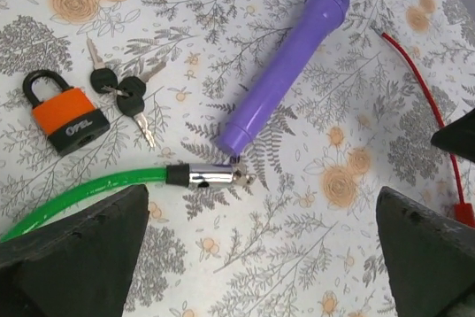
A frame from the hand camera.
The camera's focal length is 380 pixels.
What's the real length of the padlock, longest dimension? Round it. 3 inches
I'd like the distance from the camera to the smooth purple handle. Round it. 16 inches
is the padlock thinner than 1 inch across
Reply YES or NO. NO
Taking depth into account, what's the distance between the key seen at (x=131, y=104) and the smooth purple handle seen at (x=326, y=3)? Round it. 9 inches
